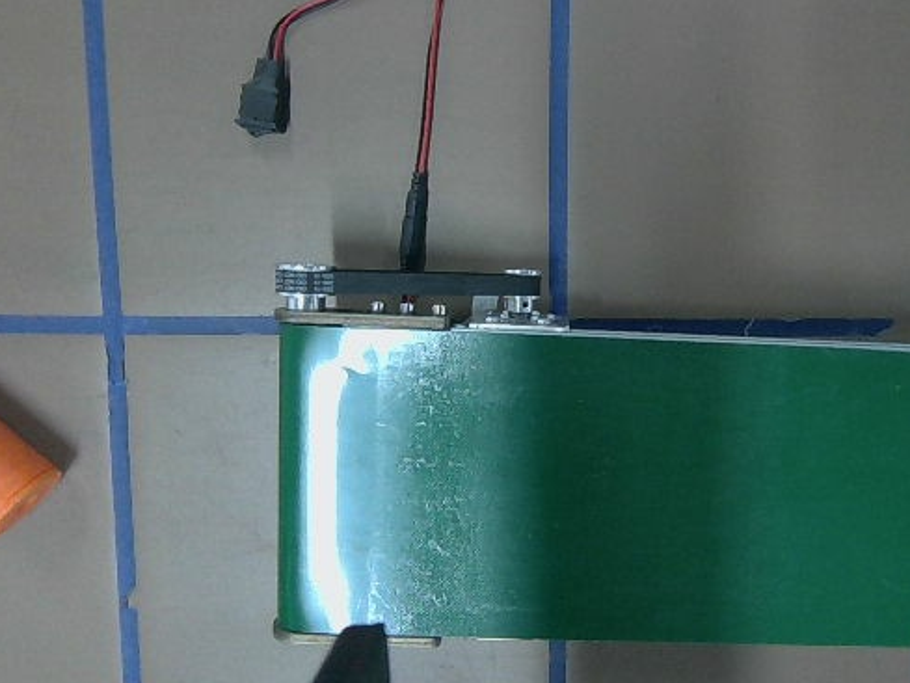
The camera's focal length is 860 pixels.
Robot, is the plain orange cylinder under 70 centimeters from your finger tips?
yes
